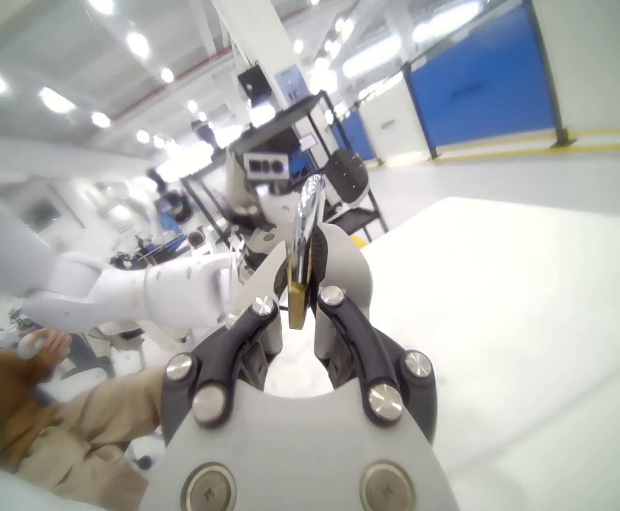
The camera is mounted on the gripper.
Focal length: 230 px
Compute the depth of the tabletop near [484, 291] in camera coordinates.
Roughly 0.31 m.
